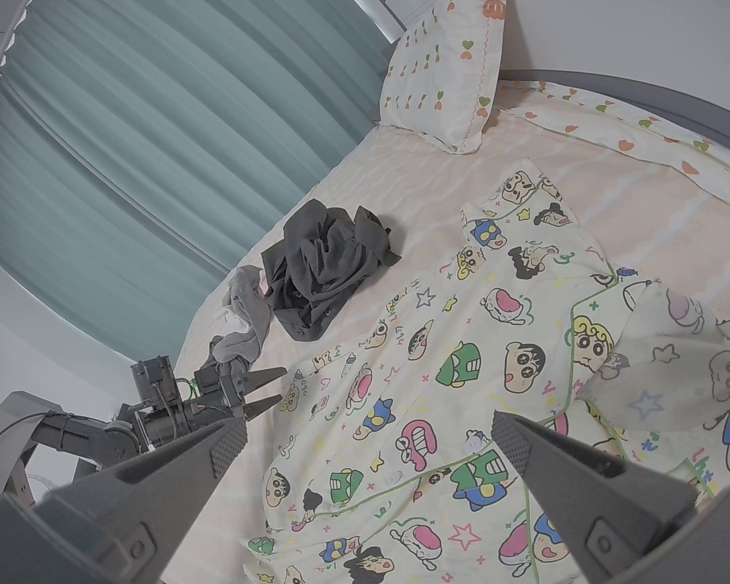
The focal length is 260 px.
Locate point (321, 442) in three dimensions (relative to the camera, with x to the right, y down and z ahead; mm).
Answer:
(-57, 198, 313)

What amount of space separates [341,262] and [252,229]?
4.424ft

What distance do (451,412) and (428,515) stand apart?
98 millimetres

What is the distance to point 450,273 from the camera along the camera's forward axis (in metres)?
0.322

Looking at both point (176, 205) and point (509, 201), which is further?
point (176, 205)

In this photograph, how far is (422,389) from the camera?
0.264 metres

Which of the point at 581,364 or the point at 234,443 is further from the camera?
the point at 581,364

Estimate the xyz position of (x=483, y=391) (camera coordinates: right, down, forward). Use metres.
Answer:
(0.110, 0.092, 0.222)

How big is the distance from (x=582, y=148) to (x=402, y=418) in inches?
17.67

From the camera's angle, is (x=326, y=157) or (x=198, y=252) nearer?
(x=326, y=157)

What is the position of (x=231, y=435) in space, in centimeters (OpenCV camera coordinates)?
(-4.6, 5.0, 7.8)

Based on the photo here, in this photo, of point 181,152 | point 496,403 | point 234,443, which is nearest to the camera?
point 234,443

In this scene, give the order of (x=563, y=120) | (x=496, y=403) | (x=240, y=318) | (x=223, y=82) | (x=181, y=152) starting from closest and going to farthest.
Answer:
(x=496, y=403) → (x=563, y=120) → (x=240, y=318) → (x=223, y=82) → (x=181, y=152)

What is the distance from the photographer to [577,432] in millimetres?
146

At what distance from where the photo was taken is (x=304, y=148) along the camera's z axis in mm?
1310

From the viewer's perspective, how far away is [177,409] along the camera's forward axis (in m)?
0.280

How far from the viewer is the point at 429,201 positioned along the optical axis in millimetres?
460

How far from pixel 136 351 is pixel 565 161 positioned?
3052mm

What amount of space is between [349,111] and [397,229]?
1211 mm

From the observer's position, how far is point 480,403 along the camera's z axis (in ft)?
0.715

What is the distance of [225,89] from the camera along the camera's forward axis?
3.354 ft

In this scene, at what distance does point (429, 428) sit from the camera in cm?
23.5

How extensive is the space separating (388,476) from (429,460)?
0.047 meters
